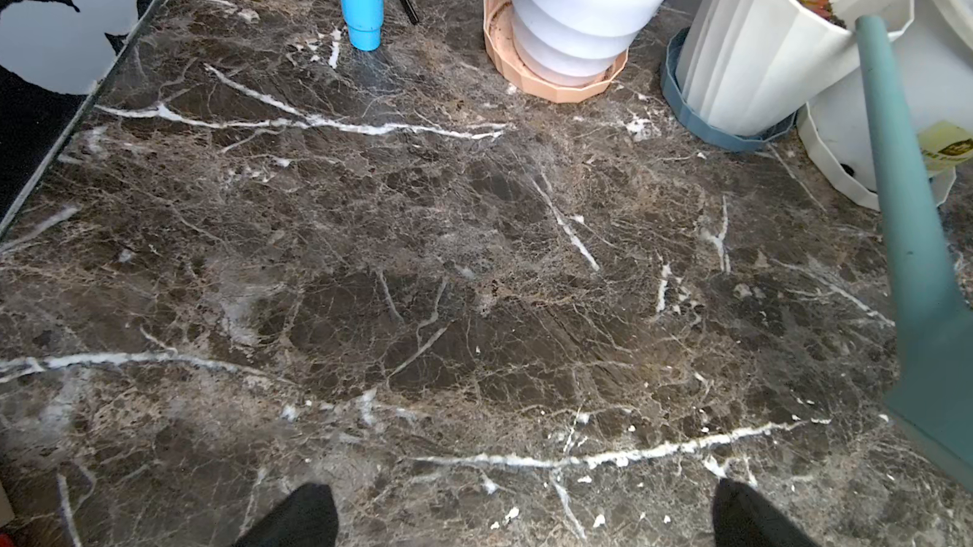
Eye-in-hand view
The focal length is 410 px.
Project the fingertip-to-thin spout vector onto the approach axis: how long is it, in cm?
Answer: 8.9 centimeters
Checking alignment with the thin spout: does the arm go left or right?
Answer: Right
